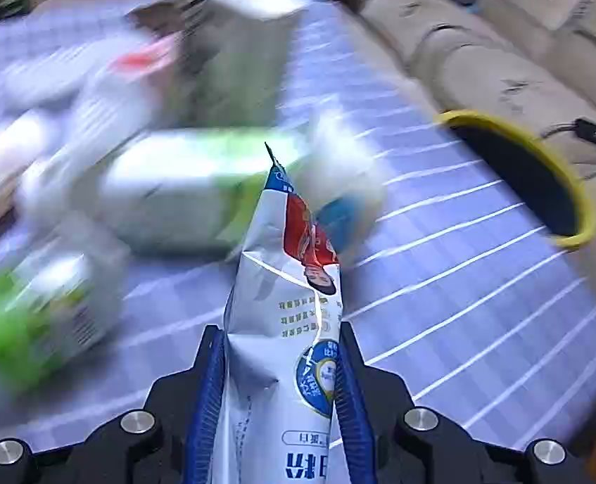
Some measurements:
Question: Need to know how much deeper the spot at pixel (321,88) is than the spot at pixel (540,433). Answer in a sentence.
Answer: The spot at pixel (321,88) is 19.5 centimetres farther back.

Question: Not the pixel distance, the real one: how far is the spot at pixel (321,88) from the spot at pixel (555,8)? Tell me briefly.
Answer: Roughly 190.0 centimetres.

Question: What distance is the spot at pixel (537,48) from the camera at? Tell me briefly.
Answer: Maybe 163.8 centimetres.

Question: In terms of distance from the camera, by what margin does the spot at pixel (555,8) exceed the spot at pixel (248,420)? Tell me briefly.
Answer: by 143.5 centimetres

